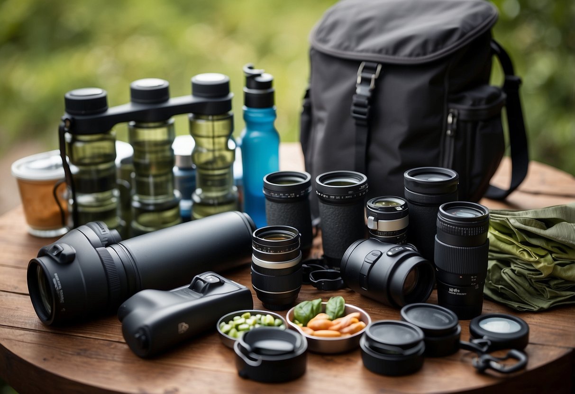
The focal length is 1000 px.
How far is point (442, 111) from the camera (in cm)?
144.4
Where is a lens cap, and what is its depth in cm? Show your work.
Pixel: (270, 355)
Edges: (235, 355), (306, 354)
Apparent size = sqrt((306 - 235)^2 + (355 - 354)^2) = 71 px
Physical size ≈ 8.0 cm
Distance from the camera = focal length * physical size / apparent size = 1000 * 8.0 / 71 = 112.7 cm
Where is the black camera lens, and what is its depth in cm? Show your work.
Pixel: (130, 264)
Edges: (29, 290), (252, 230)
Apparent size = sqrt((252 - 29)^2 + (290 - 230)^2) = 231 px
Physical size ≈ 29.4 cm
Distance from the camera = focal length * physical size / apparent size = 1000 * 29.4 / 231 = 127.3 cm
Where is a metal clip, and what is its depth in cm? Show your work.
Pixel: (497, 364)
Edges: (473, 364), (526, 360)
Apparent size = sqrt((526 - 473)^2 + (364 - 360)^2) = 53 px
Physical size ≈ 6.1 cm
Distance from the camera = focal length * physical size / apparent size = 1000 * 6.1 / 53 = 115.1 cm
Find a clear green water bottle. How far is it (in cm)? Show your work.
Pixel: (152, 163)
Edges: (150, 78), (154, 229)
Apparent size = sqrt((154 - 150)^2 + (229 - 78)^2) = 151 px
Physical size ≈ 22.4 cm
Distance from the camera = focal length * physical size / apparent size = 1000 * 22.4 / 151 = 148.3 cm
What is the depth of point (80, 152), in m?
1.439
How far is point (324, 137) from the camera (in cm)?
153.8
